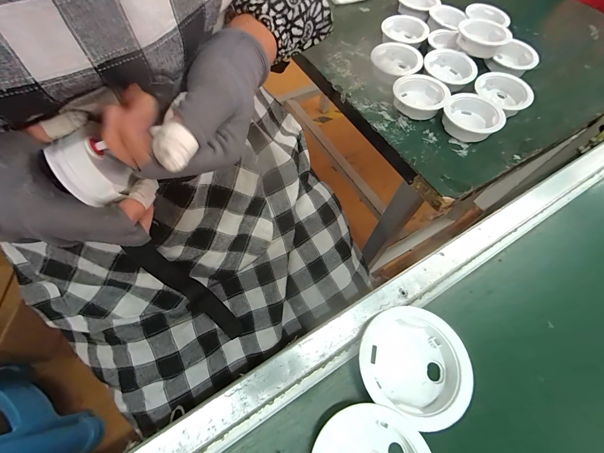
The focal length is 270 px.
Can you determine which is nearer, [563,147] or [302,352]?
[302,352]

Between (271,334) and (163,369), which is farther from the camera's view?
(271,334)

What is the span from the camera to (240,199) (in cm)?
31.6

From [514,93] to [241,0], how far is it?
1.235 feet

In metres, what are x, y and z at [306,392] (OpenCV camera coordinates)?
(0.004, 0.118, 0.192)

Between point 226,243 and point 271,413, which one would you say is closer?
point 271,413

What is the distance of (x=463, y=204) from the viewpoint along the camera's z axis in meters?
0.929

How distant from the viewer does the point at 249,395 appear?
18.0 cm

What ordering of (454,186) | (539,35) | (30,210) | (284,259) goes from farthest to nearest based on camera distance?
1. (539,35)
2. (284,259)
3. (454,186)
4. (30,210)

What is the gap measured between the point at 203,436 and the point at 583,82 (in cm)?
65.9

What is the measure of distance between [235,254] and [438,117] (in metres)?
0.324

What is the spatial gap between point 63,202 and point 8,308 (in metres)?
1.188

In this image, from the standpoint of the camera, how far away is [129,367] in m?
0.320

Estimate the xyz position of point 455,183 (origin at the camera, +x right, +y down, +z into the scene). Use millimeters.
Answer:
(179, -50, 316)

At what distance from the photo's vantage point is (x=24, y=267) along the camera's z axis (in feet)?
0.928

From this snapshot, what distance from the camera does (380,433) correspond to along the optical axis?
17.4 cm

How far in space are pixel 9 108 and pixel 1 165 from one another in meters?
0.054

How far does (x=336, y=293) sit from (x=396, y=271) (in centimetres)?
75.8

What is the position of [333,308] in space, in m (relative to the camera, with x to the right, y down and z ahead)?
(0.046, 0.116, 0.384)

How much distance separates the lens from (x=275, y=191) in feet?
1.138

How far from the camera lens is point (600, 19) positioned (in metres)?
0.513

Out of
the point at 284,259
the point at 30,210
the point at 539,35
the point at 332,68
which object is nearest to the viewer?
the point at 30,210

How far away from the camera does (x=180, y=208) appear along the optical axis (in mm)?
267
